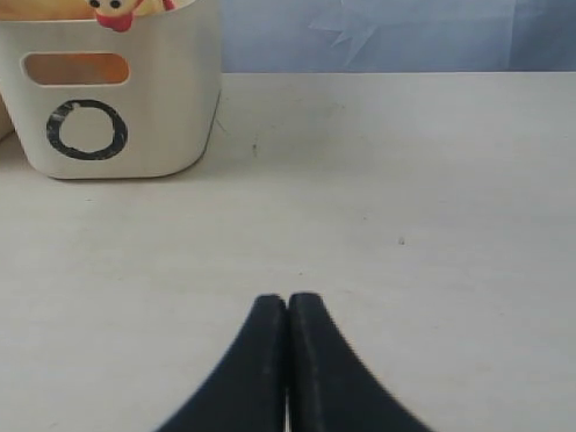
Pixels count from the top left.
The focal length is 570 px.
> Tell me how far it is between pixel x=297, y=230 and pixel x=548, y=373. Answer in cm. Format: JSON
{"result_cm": 19.0}
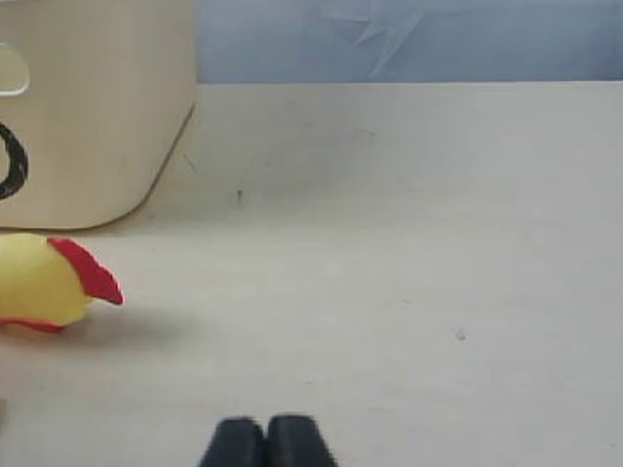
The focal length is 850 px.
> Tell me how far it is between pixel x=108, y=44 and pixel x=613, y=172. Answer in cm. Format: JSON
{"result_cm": 32.2}
